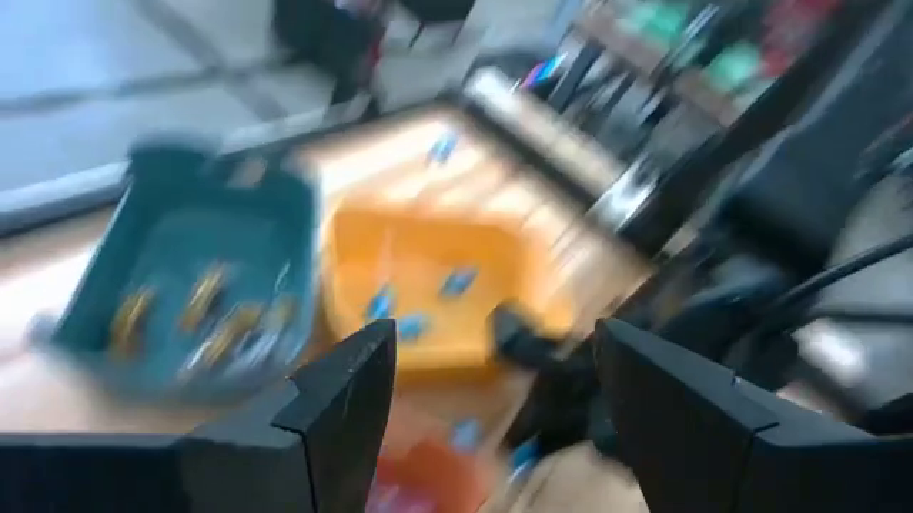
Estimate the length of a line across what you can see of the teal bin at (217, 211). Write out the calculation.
Actual span ≈ 19.9 cm
Edge pixels: (169, 396), (212, 150)
Apparent span = sqrt((212 - 169)^2 + (396 - 150)^2) = 250 px
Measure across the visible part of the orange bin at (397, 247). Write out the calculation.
Actual span ≈ 15.4 cm
Edge pixels: (446, 381), (451, 214)
Apparent span = sqrt((451 - 446)^2 + (381 - 214)^2) = 167 px
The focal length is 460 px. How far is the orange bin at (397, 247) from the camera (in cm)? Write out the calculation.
Depth = focal length * actual span / apparent span = 460 * 15.4 / 167 = 42.4 cm
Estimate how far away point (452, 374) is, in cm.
39.8
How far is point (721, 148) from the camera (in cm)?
51.9
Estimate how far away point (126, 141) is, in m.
1.550
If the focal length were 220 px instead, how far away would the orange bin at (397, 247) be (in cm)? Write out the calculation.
Depth = focal length * actual span / apparent span = 220 * 15.4 / 167 = 20.3 cm
